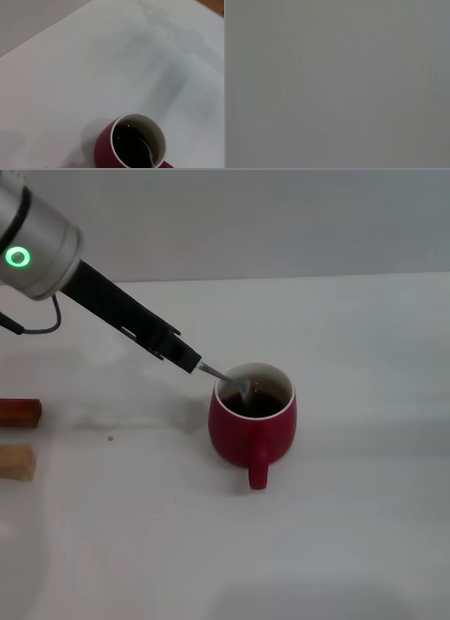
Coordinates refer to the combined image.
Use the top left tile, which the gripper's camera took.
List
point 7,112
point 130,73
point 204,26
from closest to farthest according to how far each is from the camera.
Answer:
point 7,112, point 130,73, point 204,26

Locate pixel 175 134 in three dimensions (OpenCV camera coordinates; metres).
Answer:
(0.122, 0.092, 0.399)

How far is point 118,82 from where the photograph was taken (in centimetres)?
42.8

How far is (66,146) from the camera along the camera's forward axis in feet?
1.099

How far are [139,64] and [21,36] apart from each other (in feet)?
0.803

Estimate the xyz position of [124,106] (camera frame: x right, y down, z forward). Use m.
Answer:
(0.029, 0.041, 0.402)

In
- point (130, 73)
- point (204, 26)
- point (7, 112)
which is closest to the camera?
point (7, 112)

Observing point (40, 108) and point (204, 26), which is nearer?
point (40, 108)

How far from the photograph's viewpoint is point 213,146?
1.335ft

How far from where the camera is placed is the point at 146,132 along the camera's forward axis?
12.65 inches

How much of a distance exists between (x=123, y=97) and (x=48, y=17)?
0.221 m

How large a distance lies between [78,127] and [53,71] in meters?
0.119

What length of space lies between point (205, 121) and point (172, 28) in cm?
26.9

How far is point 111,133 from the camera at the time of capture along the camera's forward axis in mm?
272

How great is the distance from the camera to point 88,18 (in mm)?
507

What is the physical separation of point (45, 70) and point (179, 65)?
0.303 metres

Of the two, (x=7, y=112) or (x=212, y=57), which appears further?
(x=212, y=57)

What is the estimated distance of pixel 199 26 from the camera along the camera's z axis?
613mm

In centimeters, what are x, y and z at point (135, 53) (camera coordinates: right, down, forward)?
(5.8, -7.2, 48.6)

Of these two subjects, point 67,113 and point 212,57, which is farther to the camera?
point 212,57

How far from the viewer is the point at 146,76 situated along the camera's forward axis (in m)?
0.458

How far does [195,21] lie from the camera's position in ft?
2.046

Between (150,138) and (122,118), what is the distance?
0.200 ft
